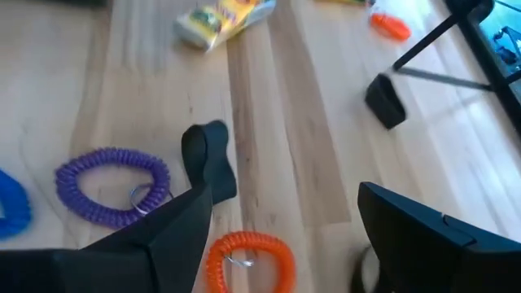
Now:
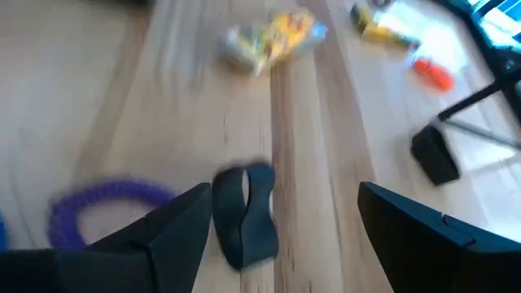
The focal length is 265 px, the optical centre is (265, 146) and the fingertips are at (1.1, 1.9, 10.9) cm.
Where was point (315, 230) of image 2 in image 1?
[275, 174]
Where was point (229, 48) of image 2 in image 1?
[184, 30]
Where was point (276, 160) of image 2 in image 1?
[236, 122]
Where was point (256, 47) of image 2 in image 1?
[208, 26]
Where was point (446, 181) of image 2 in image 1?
[397, 124]
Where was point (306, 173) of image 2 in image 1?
[265, 130]
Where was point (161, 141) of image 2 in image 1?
[136, 117]
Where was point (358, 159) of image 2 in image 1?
[314, 115]
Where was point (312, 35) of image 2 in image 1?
[261, 5]
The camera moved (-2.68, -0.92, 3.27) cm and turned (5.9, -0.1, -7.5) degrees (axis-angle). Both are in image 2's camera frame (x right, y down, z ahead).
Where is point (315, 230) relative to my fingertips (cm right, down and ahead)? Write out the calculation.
Same point in image 1: (275, 174)
Lens distortion: small
With the camera's turn undone = (275, 174) rotated by (-5.9, 0.1, 7.5) degrees = (270, 203)
Parallax in x = 270 - 315 = -45 px
Pixels from centre = 270 - 265 = 5 px
Depth = (focal length * move right - pixels from centre * move ahead) / parallax = (265 * (-2.68) - 5 * 3.27) / (-45) = (-710.2 - 16.35) / (-45) = -726.55 / (-45) = 16.1 cm
Right of the camera = (x - centre x) * depth / focal length = (315 - 265) * 16.1 / 265 = 3.0 cm
Down from the camera = (y - centre y) * depth / focal length = (230 - 146) * 16.1 / 265 = 5.1 cm
From the fingertips = (right, down, depth) - fingertips = (3.0, 5.1, 16.1) - (1.1, 1.9, 10.9) = (1.9, 3.2, 5.2) cm
Would closing now pinch that exact spot? no
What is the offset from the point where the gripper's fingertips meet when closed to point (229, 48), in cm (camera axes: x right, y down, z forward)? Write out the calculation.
Same point in image 1: (184, 30)
Lens distortion: small
With the camera's turn undone = (184, 30) rotated by (-5.9, 0.1, 7.5) degrees = (201, 52)
Parallax in x = 201 - 229 = -28 px
Pixels from centre = 201 - 265 = -64 px
Depth = (focal length * move right - pixels from centre * move ahead) / parallax = (265 * (-2.68) - (-64) * 3.27) / (-28) = (-710.2 - (-209.28)) / (-28) = -500.92 / (-28) = 17.9 cm
Right of the camera = (x - centre x) * depth / focal length = (229 - 265) * 17.9 / 265 = -2.4 cm
Down from the camera = (y - centre y) * depth / focal length = (48 - 146) * 17.9 / 265 = -6.6 cm
From the fingertips = (right, down, depth) - fingertips = (-2.4, -6.6, 17.9) - (1.1, 1.9, 10.9) = (-3.5, -8.5, 7.0) cm
Would closing now pinch that exact spot? no
